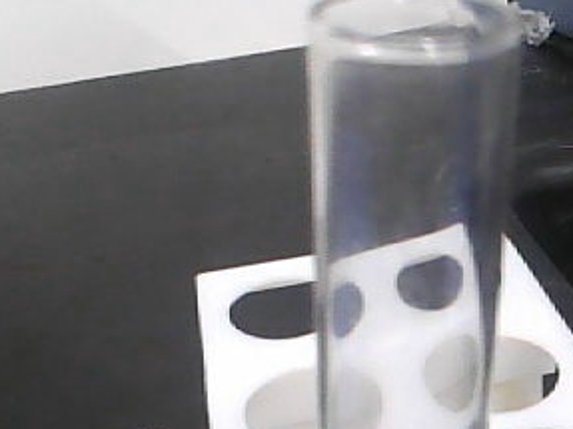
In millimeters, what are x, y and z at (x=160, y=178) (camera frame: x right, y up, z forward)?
(-58, 16, 477)

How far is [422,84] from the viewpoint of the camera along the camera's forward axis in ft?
0.285

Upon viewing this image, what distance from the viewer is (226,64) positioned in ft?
1.960

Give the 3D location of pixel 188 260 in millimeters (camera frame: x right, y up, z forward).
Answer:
(-39, -19, 410)

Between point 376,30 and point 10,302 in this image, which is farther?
point 10,302

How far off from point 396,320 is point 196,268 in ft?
1.014

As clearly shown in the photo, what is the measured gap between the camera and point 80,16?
584 millimetres

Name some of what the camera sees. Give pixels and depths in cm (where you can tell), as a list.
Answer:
- rack (504, 344)
- test tube (404, 318): 9.8 cm

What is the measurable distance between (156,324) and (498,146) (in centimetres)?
29.2

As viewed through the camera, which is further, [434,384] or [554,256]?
[554,256]

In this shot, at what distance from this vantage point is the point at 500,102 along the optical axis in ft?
0.297

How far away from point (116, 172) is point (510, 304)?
32.2cm

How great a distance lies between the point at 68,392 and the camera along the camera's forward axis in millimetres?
344

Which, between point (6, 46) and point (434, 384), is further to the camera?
point (6, 46)

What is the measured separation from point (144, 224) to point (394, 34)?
0.360m

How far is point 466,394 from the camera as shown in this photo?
0.328 ft

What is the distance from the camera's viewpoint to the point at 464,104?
8.8cm

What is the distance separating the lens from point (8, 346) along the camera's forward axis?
371 millimetres
